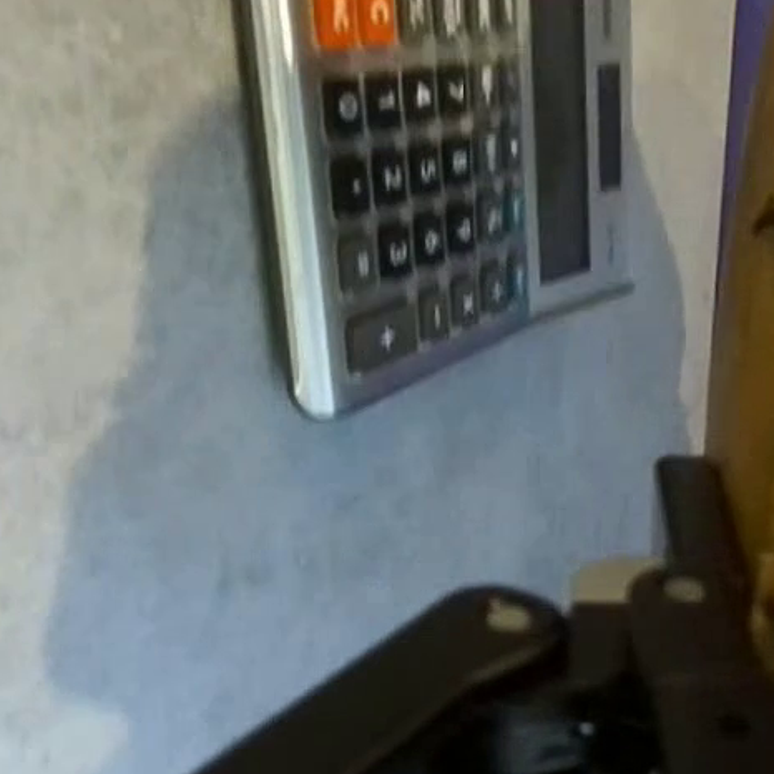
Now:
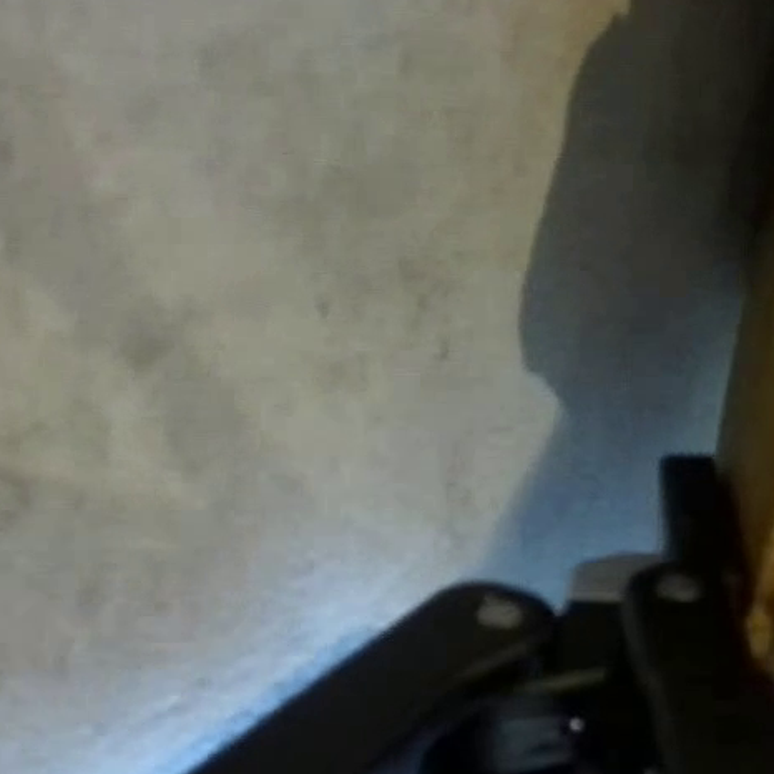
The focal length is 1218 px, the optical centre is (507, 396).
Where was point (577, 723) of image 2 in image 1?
on the gripper
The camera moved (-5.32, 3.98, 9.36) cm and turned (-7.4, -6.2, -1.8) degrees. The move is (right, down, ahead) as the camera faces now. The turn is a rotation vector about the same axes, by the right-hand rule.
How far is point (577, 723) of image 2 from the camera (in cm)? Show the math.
Match in image 1: it moves with the camera, so can't triangulate
Estimated depth ≈ 12.1 cm
